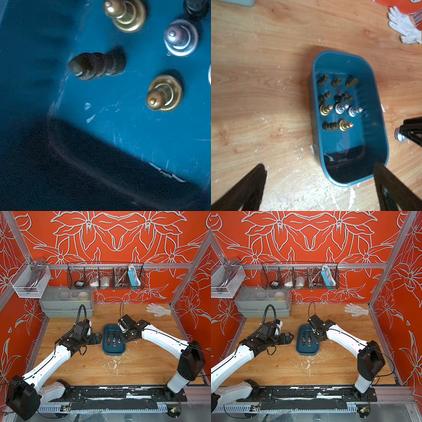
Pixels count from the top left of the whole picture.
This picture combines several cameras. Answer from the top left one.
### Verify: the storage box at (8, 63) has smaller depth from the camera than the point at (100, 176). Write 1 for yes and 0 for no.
1

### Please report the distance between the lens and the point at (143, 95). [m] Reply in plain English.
The point at (143, 95) lies at roughly 0.218 meters from the camera.

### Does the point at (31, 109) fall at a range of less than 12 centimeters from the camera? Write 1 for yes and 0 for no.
0

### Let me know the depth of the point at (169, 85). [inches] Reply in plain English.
In this image, the depth of the point at (169, 85) is roughly 7.8 inches.

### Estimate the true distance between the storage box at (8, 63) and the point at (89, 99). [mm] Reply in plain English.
The distance separating the storage box at (8, 63) and the point at (89, 99) is roughly 61 millimeters.

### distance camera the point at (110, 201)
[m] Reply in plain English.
Relative to the camera, the point at (110, 201) sits at a depth of 0.228 meters.

